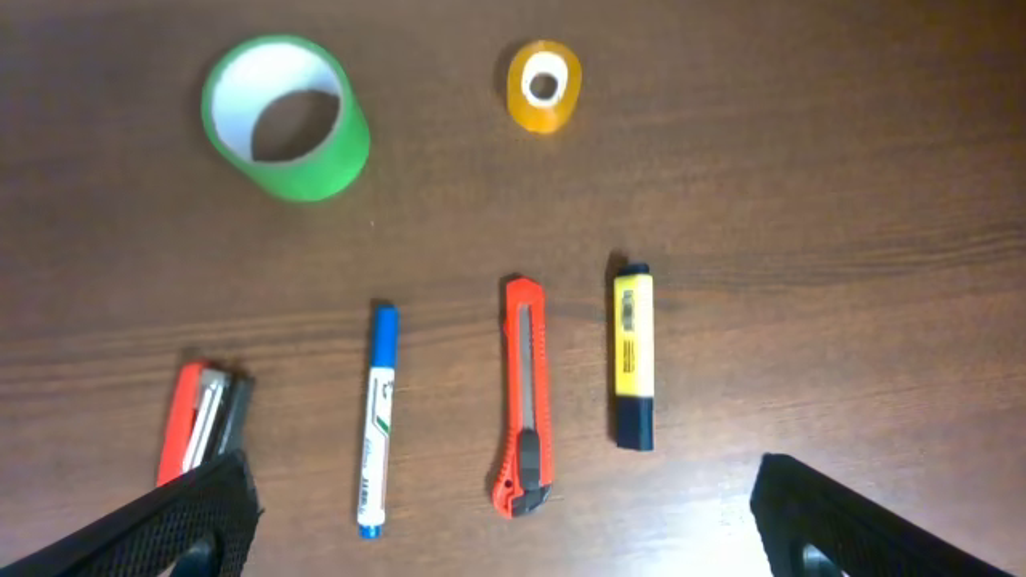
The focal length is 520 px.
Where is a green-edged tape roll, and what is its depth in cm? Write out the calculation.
Position in the image: (276, 64)
Edge pixels: (243, 171), (337, 61)
Size in pixels = sqrt((337 - 243)^2 + (171 - 61)^2) = 145 px
Physical size: about 8.7 cm
Distance = focal length * physical size / size in pixels = 520 * 8.7 / 145 = 31.2 cm
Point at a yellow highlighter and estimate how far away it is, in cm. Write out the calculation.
Position in the image: (632, 282)
Edge pixels: (633, 265), (633, 447)
Size in pixels = 447 - 265 = 182 px
Physical size: about 11.4 cm
Distance = focal length * physical size / size in pixels = 520 * 11.4 / 182 = 32.6 cm
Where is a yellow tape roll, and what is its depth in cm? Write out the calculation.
Position in the image: (542, 80)
Edge pixels: (544, 40), (544, 132)
Size in pixels = 132 - 40 = 92 px
Physical size: about 6.3 cm
Distance = focal length * physical size / size in pixels = 520 * 6.3 / 92 = 35.6 cm
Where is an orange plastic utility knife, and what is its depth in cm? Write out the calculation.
Position in the image: (521, 489)
Edge pixels: (520, 514), (535, 282)
Size in pixels = sqrt((535 - 520)^2 + (514 - 282)^2) = 232 px
Physical size: about 14.4 cm
Distance = focal length * physical size / size in pixels = 520 * 14.4 / 232 = 32.3 cm
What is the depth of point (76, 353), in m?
0.332
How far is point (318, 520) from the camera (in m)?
0.320
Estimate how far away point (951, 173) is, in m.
0.374
